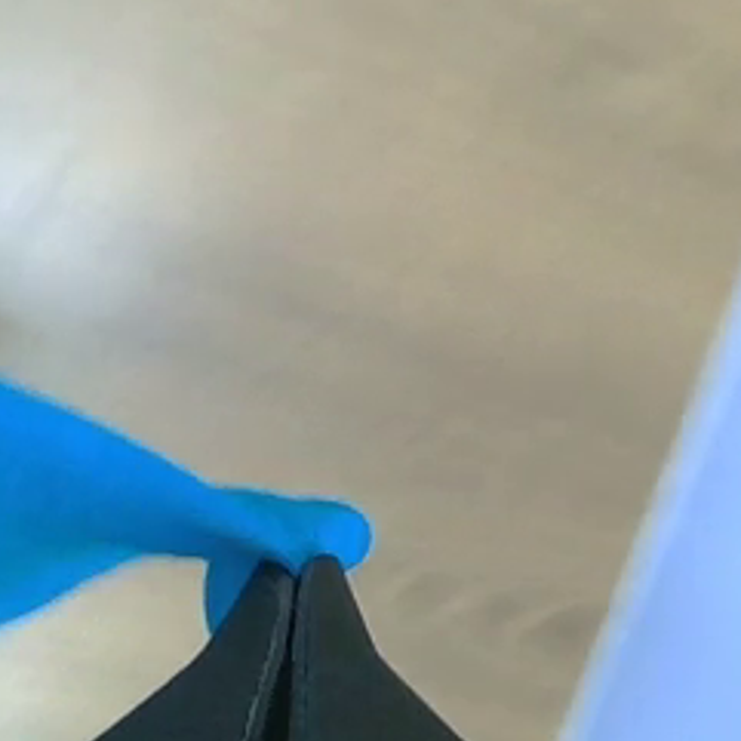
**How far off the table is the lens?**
Roughly 0.304 meters

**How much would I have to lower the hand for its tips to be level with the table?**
Roughly 0.173 meters

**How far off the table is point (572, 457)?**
Roughly 0.000 meters

